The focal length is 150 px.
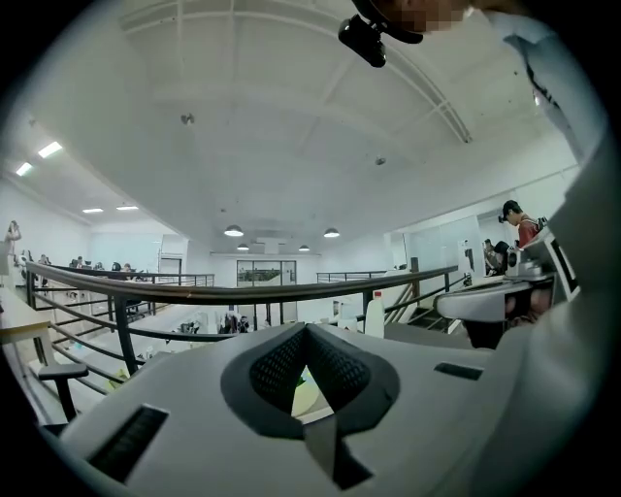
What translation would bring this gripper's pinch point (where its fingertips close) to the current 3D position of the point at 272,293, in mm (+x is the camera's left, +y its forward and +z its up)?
(185, 536, -155)

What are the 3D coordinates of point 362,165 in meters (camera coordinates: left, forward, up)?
(-1.289, 3.260, 2.071)

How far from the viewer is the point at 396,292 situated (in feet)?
10.562

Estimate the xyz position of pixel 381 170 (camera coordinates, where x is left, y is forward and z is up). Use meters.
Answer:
(-1.873, 3.376, 2.061)

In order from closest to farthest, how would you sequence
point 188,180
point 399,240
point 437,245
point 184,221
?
point 188,180
point 184,221
point 437,245
point 399,240

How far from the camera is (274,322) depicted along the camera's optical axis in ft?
26.213

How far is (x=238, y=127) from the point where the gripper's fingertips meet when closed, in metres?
3.273

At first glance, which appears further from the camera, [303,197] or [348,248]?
[348,248]

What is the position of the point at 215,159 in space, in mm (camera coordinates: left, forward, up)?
(2125, 2660, 1998)

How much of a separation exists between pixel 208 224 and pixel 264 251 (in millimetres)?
2662

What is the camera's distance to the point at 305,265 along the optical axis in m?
7.229

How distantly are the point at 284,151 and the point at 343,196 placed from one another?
8.013ft

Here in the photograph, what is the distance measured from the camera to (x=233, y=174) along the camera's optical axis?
3248 mm

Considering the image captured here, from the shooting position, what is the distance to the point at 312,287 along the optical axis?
72.7 cm

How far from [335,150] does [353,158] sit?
1.678ft

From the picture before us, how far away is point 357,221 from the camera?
5172mm

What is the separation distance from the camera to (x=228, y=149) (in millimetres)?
2512

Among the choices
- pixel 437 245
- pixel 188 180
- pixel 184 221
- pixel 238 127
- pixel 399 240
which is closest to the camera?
pixel 238 127

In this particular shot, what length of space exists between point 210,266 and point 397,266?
25.569 ft

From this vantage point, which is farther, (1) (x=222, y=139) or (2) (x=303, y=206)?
(2) (x=303, y=206)

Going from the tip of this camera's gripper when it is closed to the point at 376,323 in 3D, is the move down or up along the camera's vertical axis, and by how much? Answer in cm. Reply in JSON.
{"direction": "down", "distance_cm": 24.4}

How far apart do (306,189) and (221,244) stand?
461.7 centimetres

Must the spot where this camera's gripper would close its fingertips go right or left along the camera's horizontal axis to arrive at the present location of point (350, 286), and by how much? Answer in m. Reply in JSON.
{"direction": "right", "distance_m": 0.222}

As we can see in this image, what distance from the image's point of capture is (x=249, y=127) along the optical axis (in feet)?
6.959

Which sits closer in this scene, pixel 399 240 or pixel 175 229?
pixel 175 229

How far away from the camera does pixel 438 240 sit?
4.148 meters

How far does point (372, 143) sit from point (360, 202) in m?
2.440
